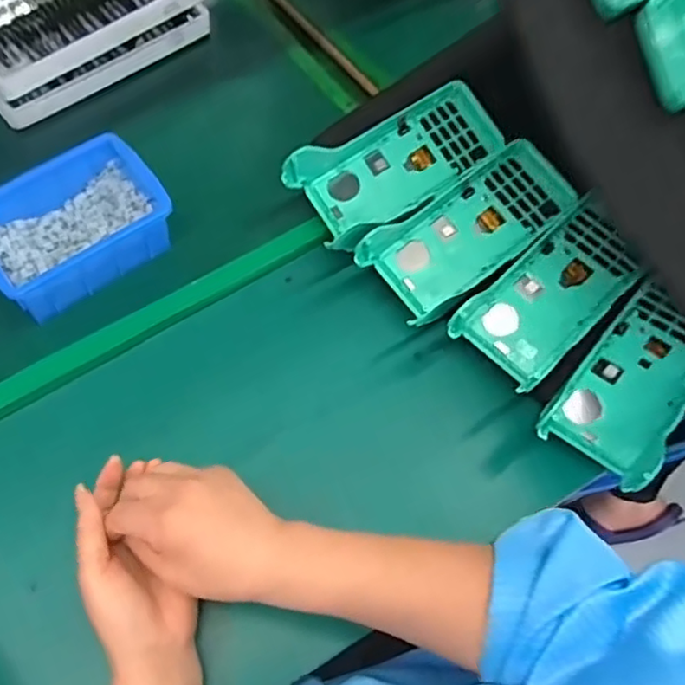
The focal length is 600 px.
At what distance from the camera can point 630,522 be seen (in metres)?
1.053

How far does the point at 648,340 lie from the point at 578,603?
0.247 meters

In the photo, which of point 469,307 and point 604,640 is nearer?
point 604,640

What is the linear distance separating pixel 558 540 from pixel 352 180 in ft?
1.101

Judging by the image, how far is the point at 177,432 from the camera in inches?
19.78

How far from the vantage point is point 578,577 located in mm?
336

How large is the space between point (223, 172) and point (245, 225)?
2.41 inches

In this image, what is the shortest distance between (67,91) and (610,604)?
605mm

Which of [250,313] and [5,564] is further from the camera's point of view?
[250,313]

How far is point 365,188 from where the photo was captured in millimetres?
545

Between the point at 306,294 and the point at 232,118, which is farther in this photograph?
the point at 232,118

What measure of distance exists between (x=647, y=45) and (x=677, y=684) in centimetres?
40.6

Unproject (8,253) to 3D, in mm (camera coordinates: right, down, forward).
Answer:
(-266, -69, 457)

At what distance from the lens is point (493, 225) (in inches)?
21.10

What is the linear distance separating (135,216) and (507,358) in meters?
0.321

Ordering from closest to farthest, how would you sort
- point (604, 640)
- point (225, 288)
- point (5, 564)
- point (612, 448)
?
1. point (604, 640)
2. point (5, 564)
3. point (612, 448)
4. point (225, 288)

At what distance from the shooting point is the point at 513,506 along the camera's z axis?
1.708 feet

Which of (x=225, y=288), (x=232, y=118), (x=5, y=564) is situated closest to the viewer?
(x=5, y=564)

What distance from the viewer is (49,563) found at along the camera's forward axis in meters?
0.408

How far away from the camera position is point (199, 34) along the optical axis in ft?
2.069

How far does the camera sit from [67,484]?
17.26 inches

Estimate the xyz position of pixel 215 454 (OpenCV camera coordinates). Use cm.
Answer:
(-11.6, 10.2, 51.4)

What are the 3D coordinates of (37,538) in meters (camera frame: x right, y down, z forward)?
(-0.233, 0.149, 0.407)
